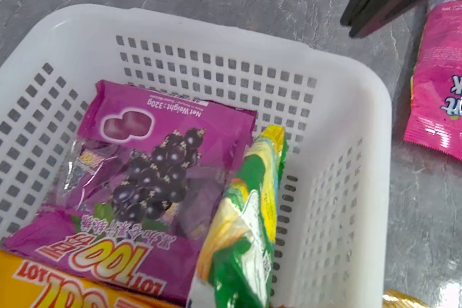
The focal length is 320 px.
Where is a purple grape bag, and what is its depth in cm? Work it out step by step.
Position in the image: (119, 227)
Opposite edges: (91, 279), (168, 95)
Size in the image = sqrt((168 - 91)^2 + (279 - 95)^2) = 199 px
Actual size ≈ 12.9 cm
Depth = focal length * actual size / size in the image = 320 * 12.9 / 199 = 20.7 cm
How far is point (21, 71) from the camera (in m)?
0.230
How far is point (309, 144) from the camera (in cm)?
27.4
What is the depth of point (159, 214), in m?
0.215
